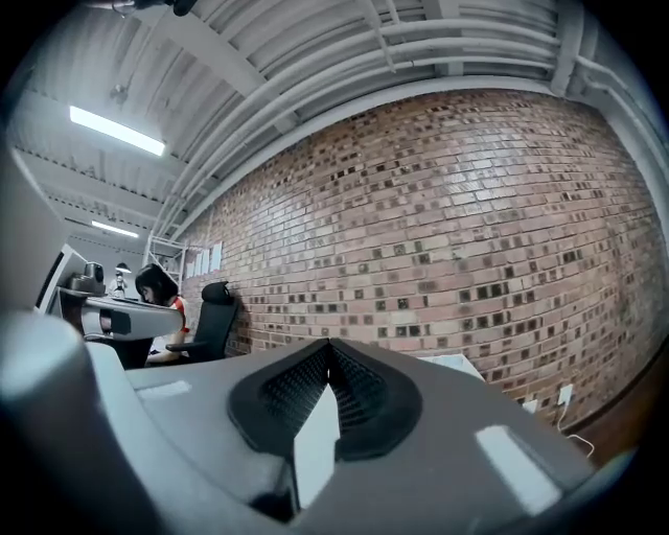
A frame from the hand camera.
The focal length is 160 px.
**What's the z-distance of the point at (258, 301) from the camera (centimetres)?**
97.8 centimetres

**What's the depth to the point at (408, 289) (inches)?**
24.0 inches

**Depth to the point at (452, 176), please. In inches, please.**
23.0 inches

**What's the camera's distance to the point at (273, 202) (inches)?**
43.0 inches

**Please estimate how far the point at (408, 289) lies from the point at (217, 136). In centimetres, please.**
193.2 centimetres

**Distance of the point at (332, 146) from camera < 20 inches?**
no

